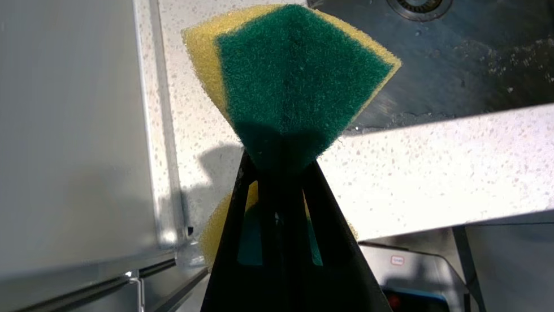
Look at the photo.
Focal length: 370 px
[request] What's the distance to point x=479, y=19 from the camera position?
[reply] 617 mm
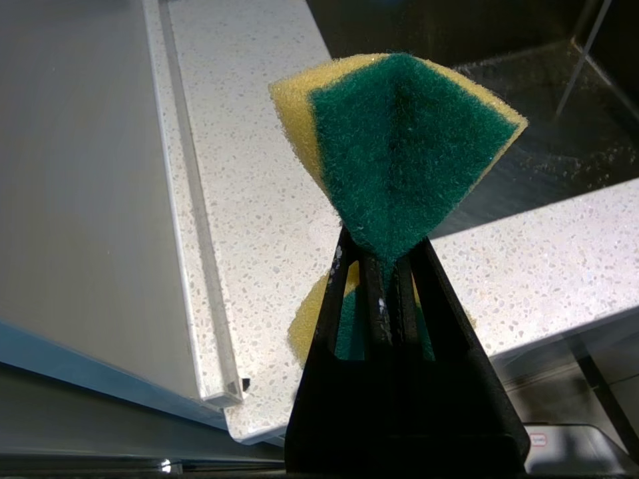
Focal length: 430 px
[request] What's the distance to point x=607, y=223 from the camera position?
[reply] 329 mm
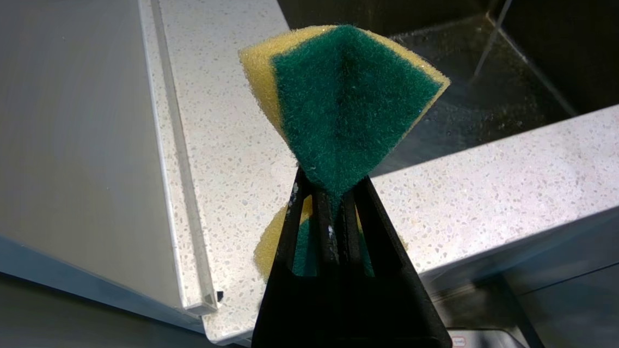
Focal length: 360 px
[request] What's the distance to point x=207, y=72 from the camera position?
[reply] 415 mm
